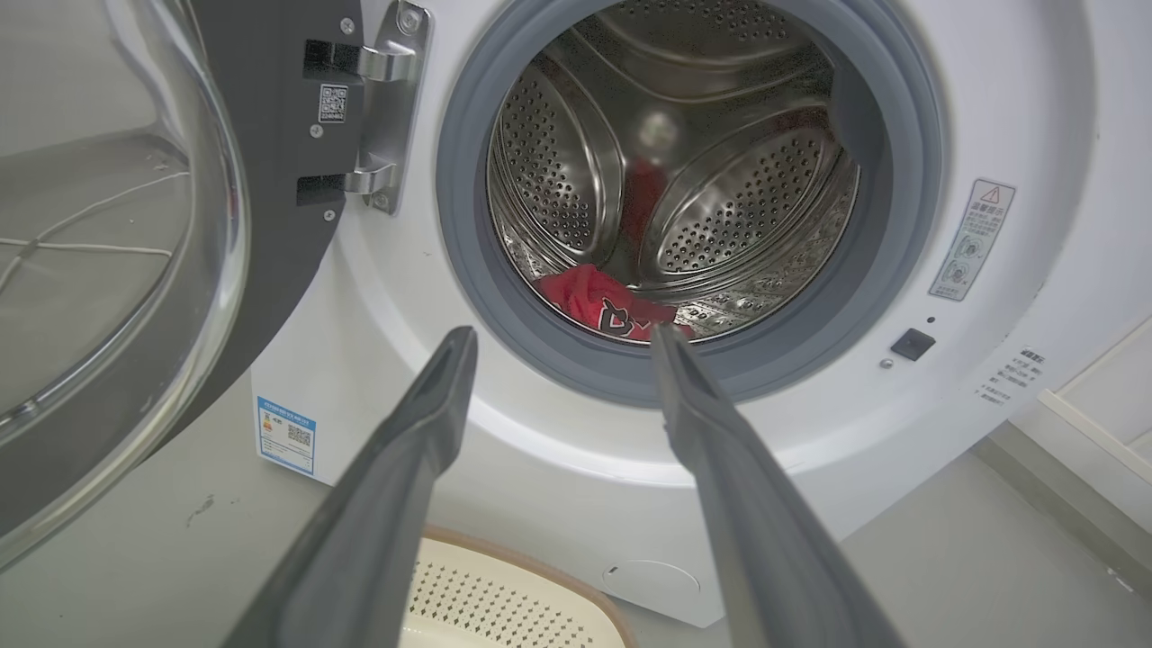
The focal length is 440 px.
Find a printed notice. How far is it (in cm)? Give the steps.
Location: (990, 201)
Edge pixels: (949, 298), (997, 183)
Size in pixels = sqrt((997 - 949)^2 + (298 - 183)^2) = 125 px
True size ≈ 8.0 cm
Depth = focal length * true size / size in pixels = 440 * 8.0 / 125 = 28.2 cm
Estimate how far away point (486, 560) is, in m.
0.427
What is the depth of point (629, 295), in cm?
57.7
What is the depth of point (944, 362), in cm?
32.4
